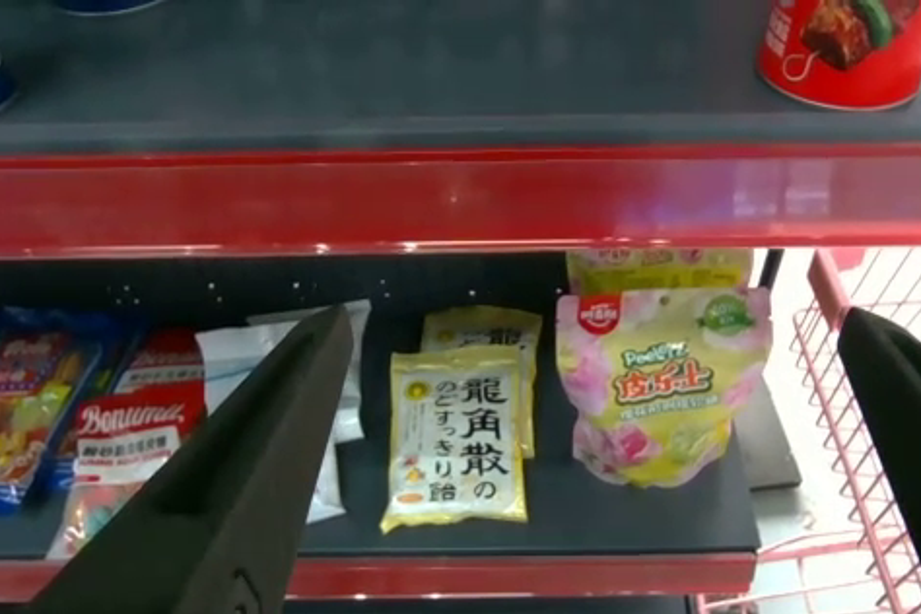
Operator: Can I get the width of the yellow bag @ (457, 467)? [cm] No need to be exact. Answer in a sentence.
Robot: The yellow bag @ (457, 467) is roughly 12 cm across.
